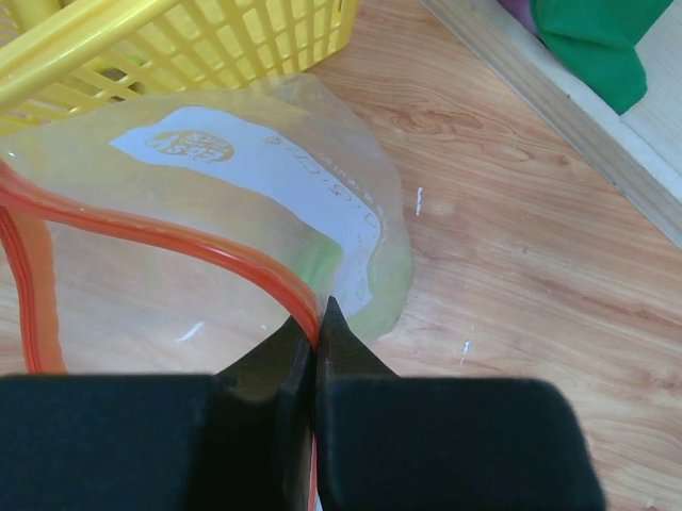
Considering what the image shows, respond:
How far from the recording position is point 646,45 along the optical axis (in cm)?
36.1

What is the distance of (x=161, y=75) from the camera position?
0.744 ft

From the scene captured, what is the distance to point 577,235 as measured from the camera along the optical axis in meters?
0.38

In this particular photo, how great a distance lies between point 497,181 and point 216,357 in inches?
12.15

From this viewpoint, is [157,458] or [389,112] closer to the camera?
[157,458]

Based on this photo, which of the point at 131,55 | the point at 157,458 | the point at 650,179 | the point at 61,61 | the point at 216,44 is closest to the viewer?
the point at 157,458

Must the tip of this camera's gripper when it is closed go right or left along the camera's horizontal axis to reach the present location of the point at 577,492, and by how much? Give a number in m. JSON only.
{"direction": "right", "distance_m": 0.023}

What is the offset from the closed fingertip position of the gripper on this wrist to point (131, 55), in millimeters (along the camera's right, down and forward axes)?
(-94, -115, 50)

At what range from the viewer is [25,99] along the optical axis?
0.16m

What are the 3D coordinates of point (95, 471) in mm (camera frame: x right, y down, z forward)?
(-17, 15, 29)

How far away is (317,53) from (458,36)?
13.2cm

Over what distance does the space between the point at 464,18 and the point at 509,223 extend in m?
0.18

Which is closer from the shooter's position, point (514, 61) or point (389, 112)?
point (514, 61)

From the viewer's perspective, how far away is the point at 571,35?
0.897 ft

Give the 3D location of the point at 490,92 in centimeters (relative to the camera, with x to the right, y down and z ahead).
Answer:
(13.9, -14.6, 37.3)

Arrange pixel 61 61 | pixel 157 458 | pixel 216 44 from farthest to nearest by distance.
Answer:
1. pixel 216 44
2. pixel 61 61
3. pixel 157 458

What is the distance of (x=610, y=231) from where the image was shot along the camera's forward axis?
374mm

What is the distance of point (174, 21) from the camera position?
7.45 inches

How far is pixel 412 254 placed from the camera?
1.254 ft

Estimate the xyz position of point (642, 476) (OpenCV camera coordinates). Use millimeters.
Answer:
(283, 209, 383)

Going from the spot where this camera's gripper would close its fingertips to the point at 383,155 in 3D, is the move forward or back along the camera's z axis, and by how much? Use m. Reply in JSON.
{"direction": "forward", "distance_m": 0.229}

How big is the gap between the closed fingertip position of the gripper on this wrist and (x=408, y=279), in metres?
0.24

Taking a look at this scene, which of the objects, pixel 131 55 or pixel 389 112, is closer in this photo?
pixel 131 55

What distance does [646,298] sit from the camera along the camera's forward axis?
376mm

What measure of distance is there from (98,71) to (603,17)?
31.9 cm

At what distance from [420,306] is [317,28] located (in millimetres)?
246

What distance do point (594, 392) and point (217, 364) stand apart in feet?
1.16
